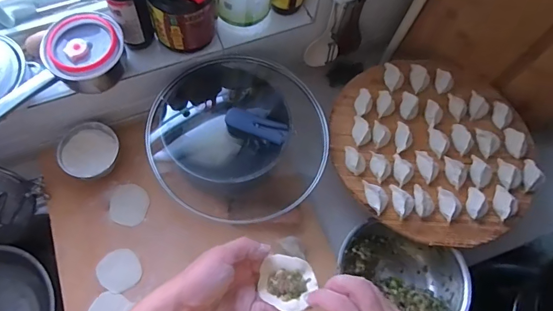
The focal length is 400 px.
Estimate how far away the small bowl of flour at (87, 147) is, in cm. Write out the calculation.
Edges: (56, 150), (119, 150)
Actual size ≈ 12.7 cm
Size in pixels = 119 - 56 = 63 px
Distance = focal length · actual size / size in pixels = 400 · 12.7 / 63 = 80.6 cm
